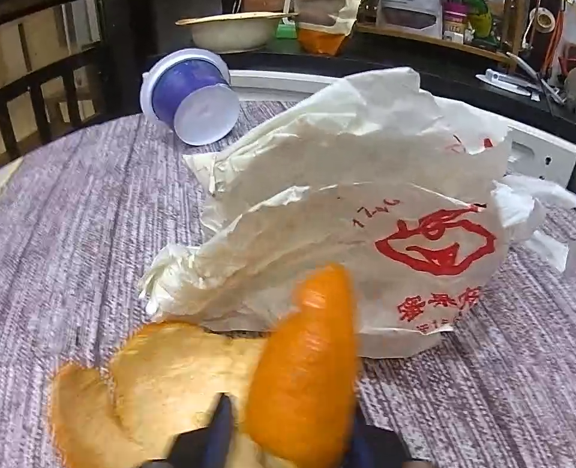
distance from camera to the tablecloth seen at column 527, row 446 (centimeters): 11.0
the spot at column 483, row 252 → the crumpled paper bag seen at column 347, row 218 length (centimeters): 6.0
the spot at column 399, row 0 camera range (centimeters): 59.1
Distance (the tablecloth seen at column 527, row 446, the tipped cup seen at column 191, row 98) (centimeters): 32.9
sensor-to-crumpled paper bag seen at column 347, row 218 distance (centimeters): 11.2
